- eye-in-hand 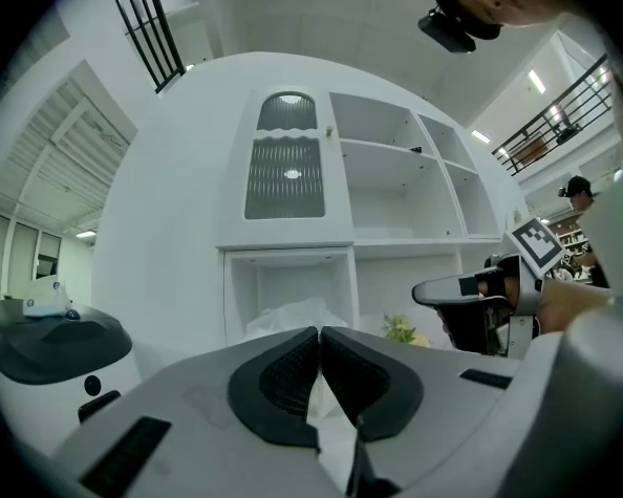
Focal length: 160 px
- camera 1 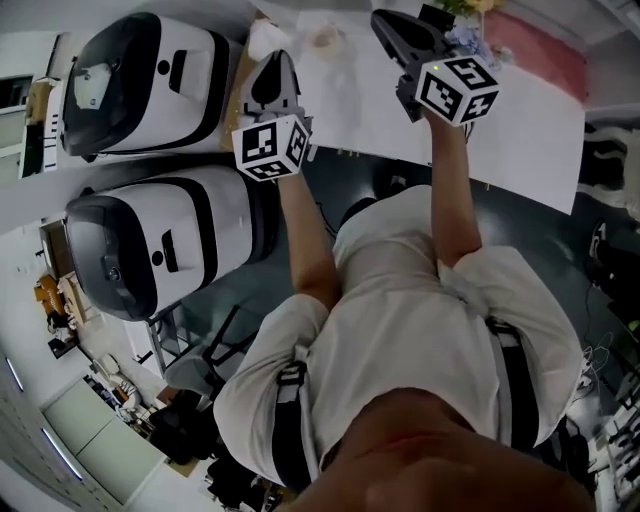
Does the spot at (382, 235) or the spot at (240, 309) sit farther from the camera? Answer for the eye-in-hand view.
The spot at (382, 235).
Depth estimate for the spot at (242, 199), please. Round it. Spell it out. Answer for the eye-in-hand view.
Thirty-three centimetres.
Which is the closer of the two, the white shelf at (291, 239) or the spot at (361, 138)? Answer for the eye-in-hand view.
The white shelf at (291, 239).
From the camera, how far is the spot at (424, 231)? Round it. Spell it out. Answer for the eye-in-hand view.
Fifty-six centimetres.
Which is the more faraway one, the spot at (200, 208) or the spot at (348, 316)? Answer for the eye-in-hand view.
The spot at (200, 208).
